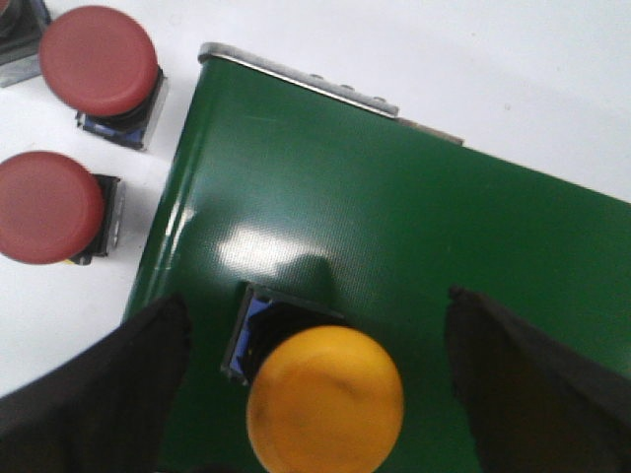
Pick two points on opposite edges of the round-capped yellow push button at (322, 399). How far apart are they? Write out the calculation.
Actual size ~ 3.8 cm
Endpoints: (248, 399), (402, 399)
Apparent size = 402 - 248 = 154 px
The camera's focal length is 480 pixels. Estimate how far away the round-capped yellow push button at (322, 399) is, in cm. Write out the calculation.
Depth = focal length * actual size / apparent size = 480 * 3.8 / 154 = 11.8 cm
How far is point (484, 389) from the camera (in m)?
0.102
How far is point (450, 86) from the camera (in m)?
0.280
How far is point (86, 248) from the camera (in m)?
0.198
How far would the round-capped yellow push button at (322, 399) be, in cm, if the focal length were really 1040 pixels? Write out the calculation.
Depth = focal length * actual size / apparent size = 1040 * 3.8 / 154 = 25.7 cm
